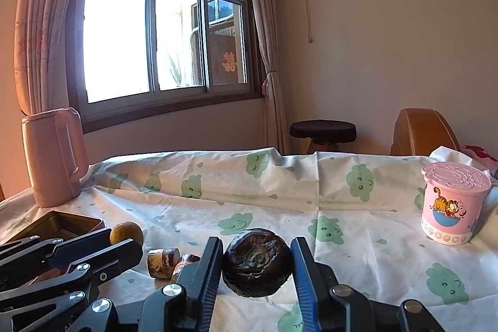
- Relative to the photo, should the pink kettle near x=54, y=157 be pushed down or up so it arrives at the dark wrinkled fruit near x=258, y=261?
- down
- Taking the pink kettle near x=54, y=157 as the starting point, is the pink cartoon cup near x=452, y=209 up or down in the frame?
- down
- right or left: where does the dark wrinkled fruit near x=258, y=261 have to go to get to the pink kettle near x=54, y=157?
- left
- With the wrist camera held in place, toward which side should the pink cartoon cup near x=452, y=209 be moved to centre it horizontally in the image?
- left
